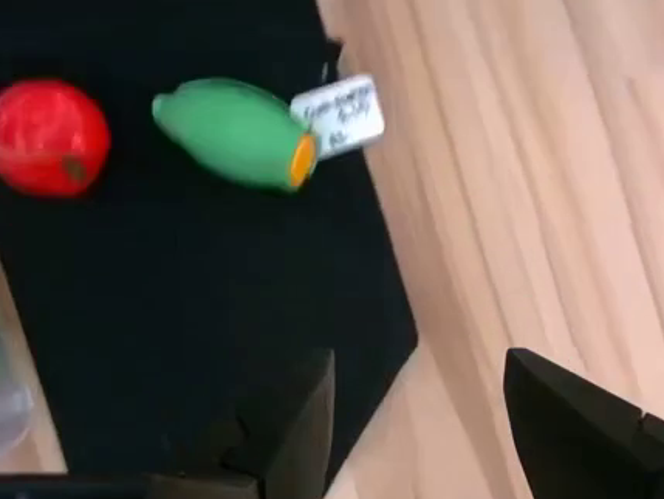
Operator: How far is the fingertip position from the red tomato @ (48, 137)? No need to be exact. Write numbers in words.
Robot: Twenty-five centimetres
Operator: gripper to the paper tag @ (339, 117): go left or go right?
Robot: Left
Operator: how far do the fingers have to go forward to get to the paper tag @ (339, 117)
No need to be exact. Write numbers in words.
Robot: Twenty-two centimetres
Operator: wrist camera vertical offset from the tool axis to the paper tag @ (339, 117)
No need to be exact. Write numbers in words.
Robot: Up: four centimetres
